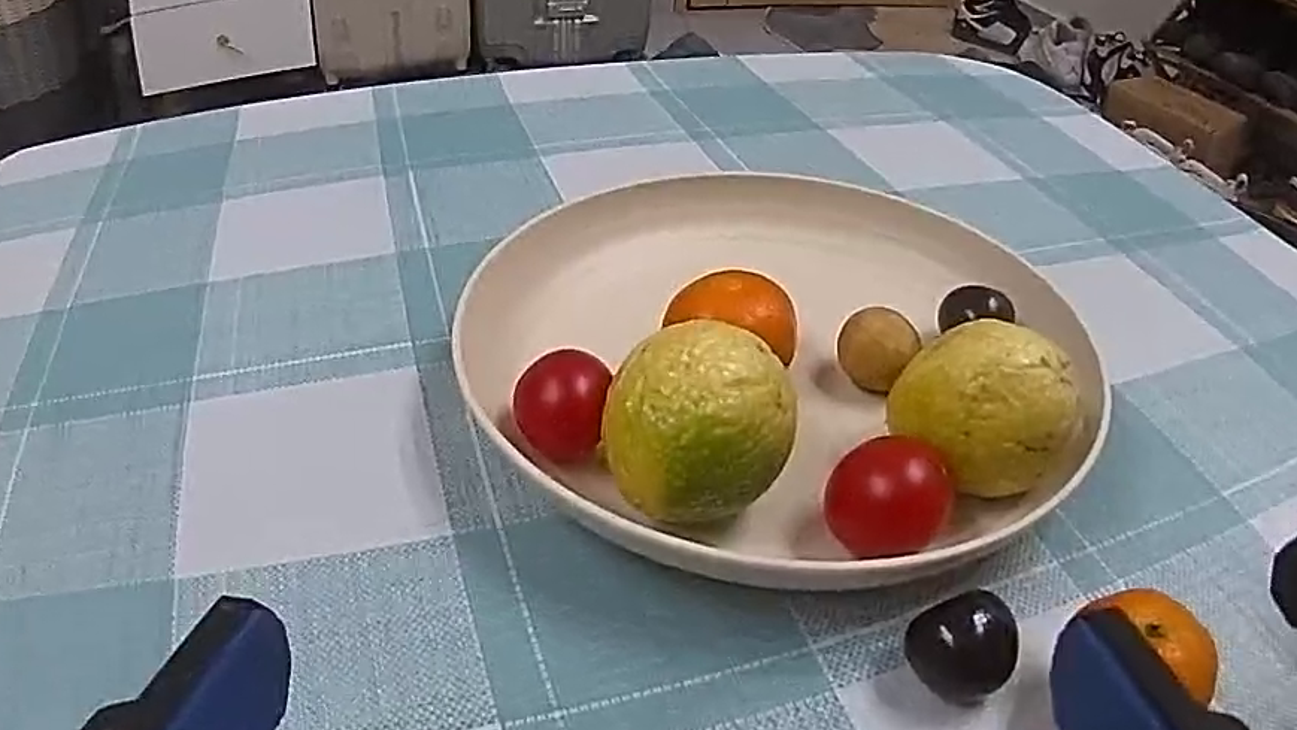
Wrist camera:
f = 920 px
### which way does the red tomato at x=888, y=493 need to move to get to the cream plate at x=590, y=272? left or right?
Left.

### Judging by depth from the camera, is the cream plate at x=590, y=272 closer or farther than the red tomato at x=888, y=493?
Farther.

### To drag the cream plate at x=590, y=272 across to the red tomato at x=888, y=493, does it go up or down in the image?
Down.

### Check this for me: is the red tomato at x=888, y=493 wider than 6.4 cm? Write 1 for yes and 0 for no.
0

